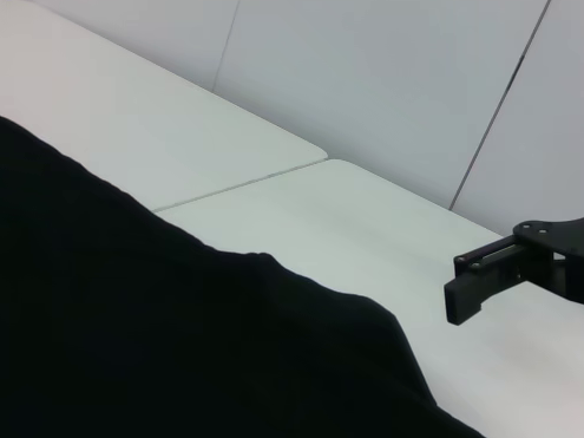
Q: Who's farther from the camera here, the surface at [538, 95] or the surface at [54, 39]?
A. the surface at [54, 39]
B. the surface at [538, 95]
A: A
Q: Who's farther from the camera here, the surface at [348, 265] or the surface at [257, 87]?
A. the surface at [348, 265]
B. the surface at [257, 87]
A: B
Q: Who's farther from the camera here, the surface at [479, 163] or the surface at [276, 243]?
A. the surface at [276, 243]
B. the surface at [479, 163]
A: B
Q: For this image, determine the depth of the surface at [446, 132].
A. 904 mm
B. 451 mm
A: A
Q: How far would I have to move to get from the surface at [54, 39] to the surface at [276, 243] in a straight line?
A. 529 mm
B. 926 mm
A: A
